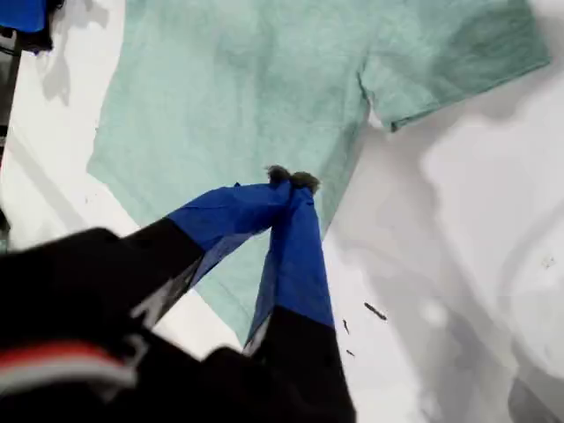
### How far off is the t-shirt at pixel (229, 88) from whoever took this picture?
I'd estimate 33.6 cm.

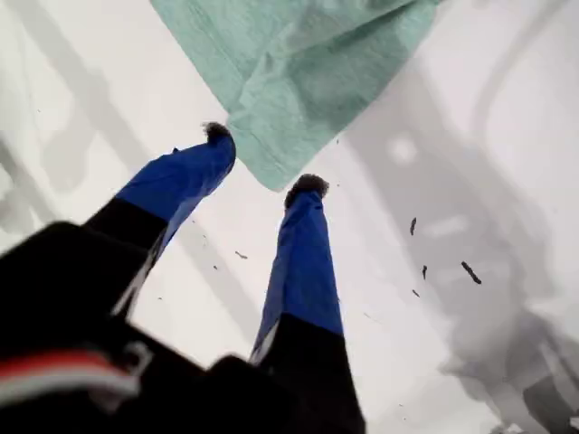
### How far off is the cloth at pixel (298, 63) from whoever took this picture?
I'd estimate 23.6 cm.

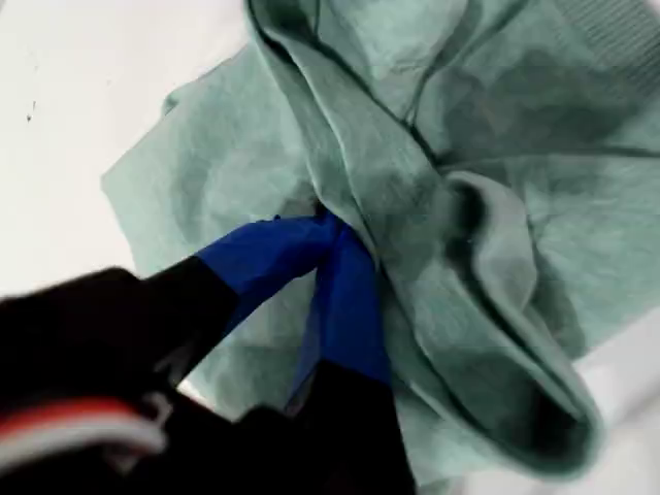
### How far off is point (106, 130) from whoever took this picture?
I'd estimate 25.0 cm.

